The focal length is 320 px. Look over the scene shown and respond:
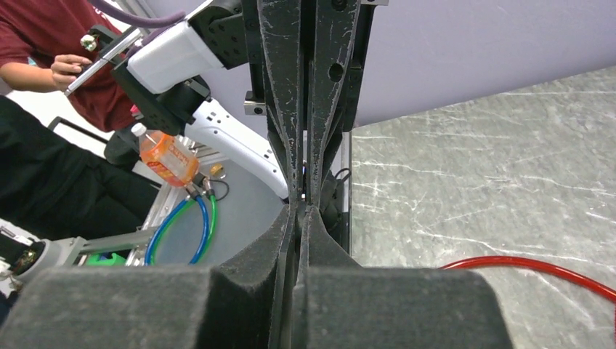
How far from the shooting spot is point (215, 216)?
0.754m

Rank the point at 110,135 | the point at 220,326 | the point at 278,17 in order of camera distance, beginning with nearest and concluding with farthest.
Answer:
the point at 220,326
the point at 278,17
the point at 110,135

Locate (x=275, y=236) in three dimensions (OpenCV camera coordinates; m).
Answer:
(-0.012, 0.020, 0.101)

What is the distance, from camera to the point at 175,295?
32 millimetres

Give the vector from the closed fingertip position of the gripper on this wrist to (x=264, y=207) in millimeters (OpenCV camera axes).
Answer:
(-106, 60, 575)

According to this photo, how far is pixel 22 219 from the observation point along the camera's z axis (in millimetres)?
988

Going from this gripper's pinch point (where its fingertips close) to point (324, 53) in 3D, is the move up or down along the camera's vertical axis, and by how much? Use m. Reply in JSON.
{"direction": "up", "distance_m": 0.079}

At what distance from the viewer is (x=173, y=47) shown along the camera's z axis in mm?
346

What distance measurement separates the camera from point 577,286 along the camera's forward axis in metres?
0.416

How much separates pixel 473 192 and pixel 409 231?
133mm

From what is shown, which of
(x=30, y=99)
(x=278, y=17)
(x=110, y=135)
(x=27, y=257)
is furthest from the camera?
(x=110, y=135)

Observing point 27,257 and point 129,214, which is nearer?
point 27,257

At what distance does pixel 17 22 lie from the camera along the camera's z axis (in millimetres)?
1132

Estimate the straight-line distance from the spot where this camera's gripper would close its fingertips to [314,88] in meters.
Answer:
0.064

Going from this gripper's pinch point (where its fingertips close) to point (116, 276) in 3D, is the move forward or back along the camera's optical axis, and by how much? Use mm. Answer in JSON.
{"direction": "back", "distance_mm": 116}

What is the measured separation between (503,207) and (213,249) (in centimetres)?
58.0

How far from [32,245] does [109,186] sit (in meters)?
0.427

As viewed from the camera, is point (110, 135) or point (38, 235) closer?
point (38, 235)

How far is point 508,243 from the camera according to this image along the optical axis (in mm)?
481

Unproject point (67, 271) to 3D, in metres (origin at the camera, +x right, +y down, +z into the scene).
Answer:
(-0.026, 0.010, 0.033)

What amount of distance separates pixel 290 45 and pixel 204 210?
0.660m

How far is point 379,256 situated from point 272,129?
0.405m

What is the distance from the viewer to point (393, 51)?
0.658 meters

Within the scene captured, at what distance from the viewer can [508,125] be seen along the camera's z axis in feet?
2.026

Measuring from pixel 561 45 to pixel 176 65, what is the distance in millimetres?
708

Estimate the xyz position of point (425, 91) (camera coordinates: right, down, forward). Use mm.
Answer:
(256, -186, 720)

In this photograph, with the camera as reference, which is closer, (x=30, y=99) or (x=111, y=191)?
(x=111, y=191)
